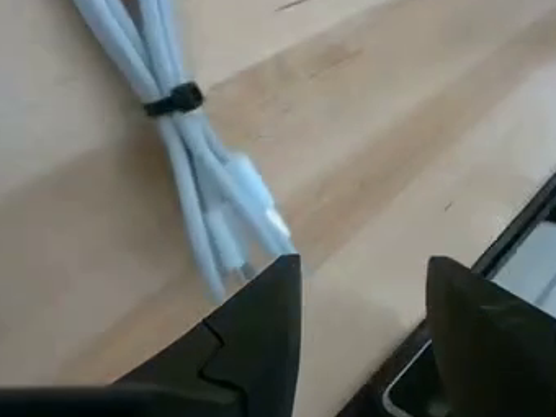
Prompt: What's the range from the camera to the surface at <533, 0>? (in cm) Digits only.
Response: 25.4

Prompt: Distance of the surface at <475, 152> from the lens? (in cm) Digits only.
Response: 24.6

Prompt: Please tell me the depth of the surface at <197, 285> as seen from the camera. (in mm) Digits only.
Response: 161

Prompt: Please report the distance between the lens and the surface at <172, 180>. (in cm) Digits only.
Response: 14.9

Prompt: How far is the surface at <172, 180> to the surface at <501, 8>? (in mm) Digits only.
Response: 181

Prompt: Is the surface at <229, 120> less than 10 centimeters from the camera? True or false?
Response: False.

